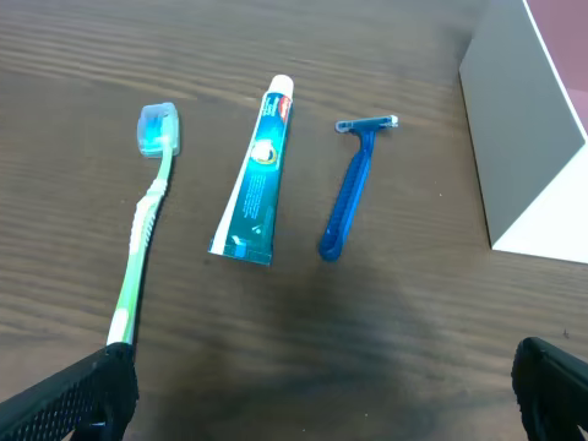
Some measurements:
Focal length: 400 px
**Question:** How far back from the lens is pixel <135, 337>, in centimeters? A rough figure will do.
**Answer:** 20cm.

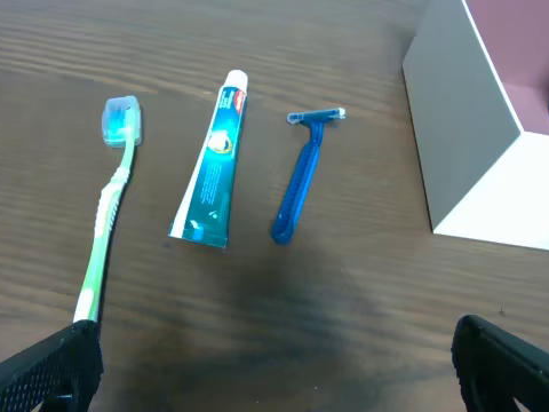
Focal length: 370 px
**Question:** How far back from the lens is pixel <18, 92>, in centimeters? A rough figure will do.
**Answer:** 27cm.

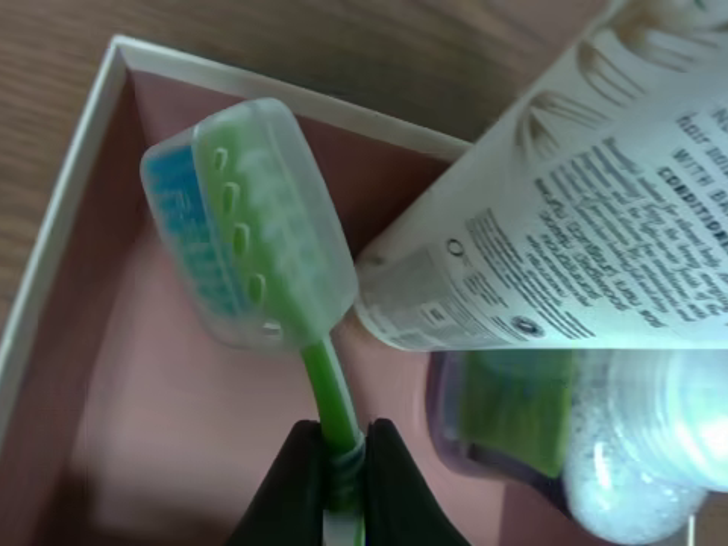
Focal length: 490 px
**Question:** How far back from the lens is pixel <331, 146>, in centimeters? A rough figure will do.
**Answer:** 16cm.

